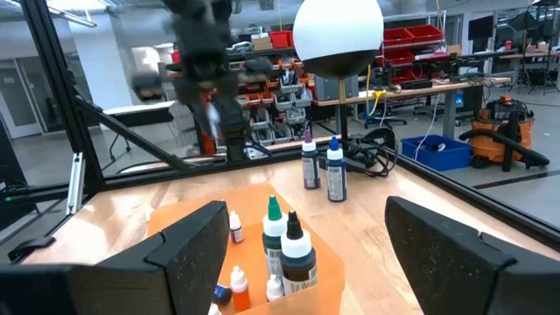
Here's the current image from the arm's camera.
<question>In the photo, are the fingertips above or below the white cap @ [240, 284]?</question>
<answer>above</answer>
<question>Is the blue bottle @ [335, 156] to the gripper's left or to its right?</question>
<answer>right</answer>
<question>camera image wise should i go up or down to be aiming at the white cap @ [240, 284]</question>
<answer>down</answer>
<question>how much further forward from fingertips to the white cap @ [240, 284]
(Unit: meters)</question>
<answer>0.139</answer>
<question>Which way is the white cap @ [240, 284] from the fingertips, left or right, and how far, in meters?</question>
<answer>left by 0.054</answer>
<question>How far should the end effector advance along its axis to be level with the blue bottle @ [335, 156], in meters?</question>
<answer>0.366</answer>
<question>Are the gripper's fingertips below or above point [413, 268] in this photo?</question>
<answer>above</answer>
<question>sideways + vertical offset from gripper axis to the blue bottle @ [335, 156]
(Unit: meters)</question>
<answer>right by 0.083; down by 0.113</answer>
